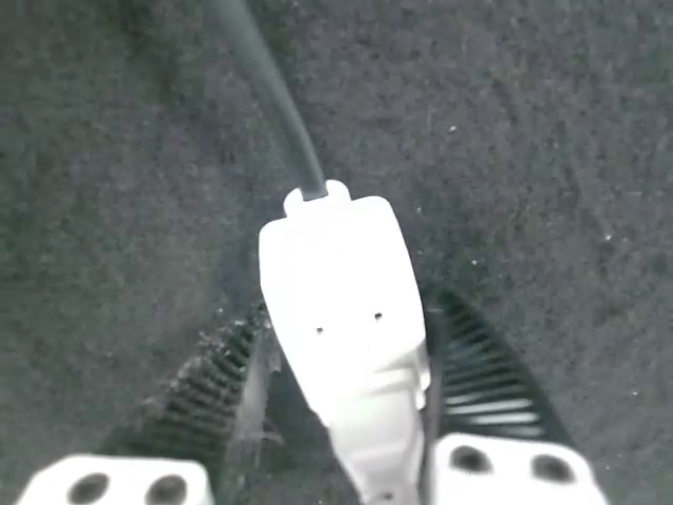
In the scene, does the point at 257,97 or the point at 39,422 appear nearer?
the point at 257,97

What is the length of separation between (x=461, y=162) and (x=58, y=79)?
0.275ft

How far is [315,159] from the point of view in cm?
9.9

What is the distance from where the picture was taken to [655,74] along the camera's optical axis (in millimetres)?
103

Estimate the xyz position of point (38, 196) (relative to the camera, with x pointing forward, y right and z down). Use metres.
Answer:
(0.100, -0.061, -0.010)

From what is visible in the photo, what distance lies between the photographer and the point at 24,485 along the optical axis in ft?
0.43

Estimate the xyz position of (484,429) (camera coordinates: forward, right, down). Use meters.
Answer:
(0.083, 0.027, 0.032)

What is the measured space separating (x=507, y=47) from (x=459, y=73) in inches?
0.42

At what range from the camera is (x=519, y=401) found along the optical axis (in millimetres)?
89

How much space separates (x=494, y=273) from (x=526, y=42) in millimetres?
53

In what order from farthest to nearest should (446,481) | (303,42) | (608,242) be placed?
(608,242)
(303,42)
(446,481)

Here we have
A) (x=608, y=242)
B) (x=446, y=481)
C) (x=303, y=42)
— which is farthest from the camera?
(x=608, y=242)

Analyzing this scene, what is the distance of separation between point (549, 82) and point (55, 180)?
0.10m

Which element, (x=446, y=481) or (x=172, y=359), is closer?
(x=446, y=481)

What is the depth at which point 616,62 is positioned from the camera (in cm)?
10.2

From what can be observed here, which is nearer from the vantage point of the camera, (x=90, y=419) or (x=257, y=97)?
(x=257, y=97)

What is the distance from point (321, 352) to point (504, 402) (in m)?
0.04

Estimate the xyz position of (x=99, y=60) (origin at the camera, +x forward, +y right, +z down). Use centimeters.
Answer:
(9.1, -4.4, -3.5)

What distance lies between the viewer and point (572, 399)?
0.464 ft

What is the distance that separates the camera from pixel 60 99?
0.09 m

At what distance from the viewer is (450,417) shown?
0.09 m

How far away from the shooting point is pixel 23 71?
90 millimetres

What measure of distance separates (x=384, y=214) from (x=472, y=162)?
2.7 centimetres
